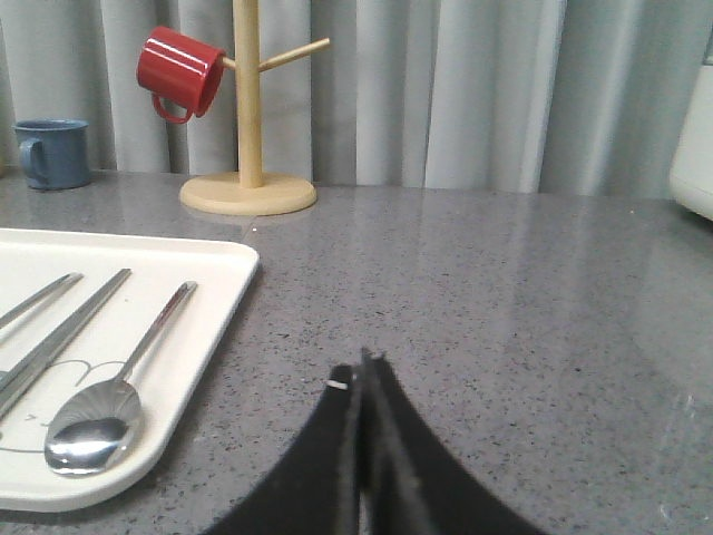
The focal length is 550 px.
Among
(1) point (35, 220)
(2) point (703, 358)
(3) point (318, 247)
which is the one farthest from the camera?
(1) point (35, 220)

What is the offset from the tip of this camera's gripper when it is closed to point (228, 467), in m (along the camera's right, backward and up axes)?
(-0.055, -0.116, -0.058)

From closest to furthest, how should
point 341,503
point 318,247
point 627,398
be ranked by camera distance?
point 341,503 → point 627,398 → point 318,247

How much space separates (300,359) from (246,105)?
1.180 ft

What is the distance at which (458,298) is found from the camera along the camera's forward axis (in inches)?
15.62

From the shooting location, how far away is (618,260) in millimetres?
486

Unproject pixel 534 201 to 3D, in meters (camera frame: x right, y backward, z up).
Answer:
(0.218, -0.664, 0.064)

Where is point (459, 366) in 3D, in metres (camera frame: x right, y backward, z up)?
(0.061, -0.313, -0.063)

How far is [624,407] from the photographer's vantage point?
285 mm

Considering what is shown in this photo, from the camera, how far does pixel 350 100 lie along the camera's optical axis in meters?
0.684

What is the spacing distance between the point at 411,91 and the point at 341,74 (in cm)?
8.9

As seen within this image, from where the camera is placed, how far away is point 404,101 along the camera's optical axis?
26.68 inches

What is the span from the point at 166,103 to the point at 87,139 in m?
0.148

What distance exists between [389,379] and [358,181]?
2.013 ft

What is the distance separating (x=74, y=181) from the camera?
62.9cm

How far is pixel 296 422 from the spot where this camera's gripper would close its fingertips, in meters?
0.154

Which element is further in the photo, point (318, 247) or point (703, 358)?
point (318, 247)

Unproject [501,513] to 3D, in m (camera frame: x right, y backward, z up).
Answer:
(0.017, -0.064, -0.030)

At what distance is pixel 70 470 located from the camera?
222mm

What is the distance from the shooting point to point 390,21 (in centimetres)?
63.5

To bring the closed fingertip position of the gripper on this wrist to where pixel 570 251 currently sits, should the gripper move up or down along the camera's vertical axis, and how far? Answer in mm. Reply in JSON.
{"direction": "up", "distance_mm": 35}

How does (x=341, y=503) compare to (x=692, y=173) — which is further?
(x=692, y=173)

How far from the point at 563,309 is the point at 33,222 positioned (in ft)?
1.527

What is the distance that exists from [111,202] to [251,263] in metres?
0.243

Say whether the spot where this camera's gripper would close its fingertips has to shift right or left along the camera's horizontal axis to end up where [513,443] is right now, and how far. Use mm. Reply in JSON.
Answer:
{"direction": "right", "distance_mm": 71}

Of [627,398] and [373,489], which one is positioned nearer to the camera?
[373,489]

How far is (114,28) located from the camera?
0.656 m
